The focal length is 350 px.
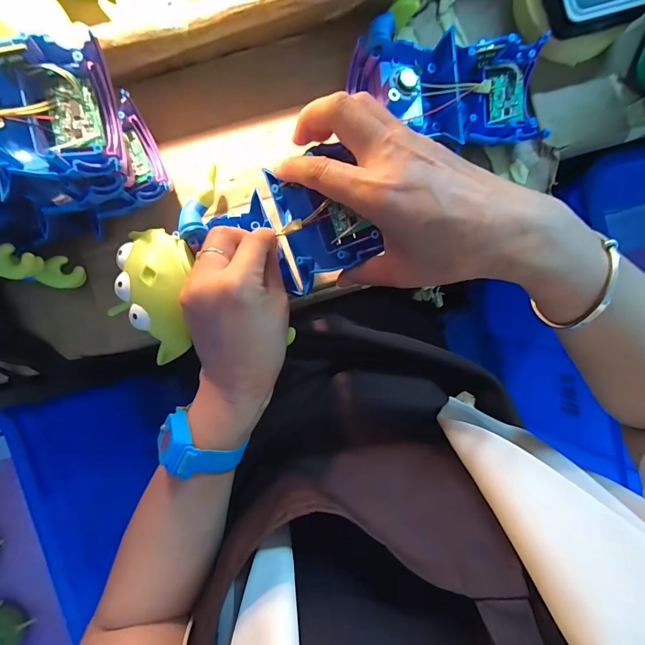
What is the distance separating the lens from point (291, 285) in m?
0.282

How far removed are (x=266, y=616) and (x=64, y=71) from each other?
0.342m

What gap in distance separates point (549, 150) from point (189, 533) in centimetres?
44.4

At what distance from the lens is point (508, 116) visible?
319 mm

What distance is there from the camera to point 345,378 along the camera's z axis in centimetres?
37.2

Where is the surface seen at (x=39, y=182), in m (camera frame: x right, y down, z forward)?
(-0.206, -0.102, 0.253)

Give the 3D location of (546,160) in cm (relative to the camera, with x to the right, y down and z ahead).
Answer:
(20.8, -15.1, 33.2)

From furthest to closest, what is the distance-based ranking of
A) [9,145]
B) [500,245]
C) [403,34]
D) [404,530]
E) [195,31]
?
[403,34] → [195,31] → [9,145] → [404,530] → [500,245]

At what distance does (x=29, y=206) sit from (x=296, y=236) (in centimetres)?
19.9

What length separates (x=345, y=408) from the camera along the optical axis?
34.4 cm

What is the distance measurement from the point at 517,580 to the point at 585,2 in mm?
424

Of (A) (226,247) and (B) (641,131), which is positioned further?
(B) (641,131)

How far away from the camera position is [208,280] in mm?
206

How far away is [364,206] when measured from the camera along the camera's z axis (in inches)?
7.66

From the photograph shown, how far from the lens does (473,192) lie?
0.611 feet

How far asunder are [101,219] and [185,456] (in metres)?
0.209

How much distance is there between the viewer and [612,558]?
165 mm

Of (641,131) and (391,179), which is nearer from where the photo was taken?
(391,179)

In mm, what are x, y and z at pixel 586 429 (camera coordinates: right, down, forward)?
(362, 147, 483)

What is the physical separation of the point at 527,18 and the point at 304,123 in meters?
0.264

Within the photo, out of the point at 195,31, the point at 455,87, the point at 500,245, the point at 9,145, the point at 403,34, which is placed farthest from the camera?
the point at 403,34

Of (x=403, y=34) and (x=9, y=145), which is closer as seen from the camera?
(x=9, y=145)

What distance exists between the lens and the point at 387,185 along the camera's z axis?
0.188 m
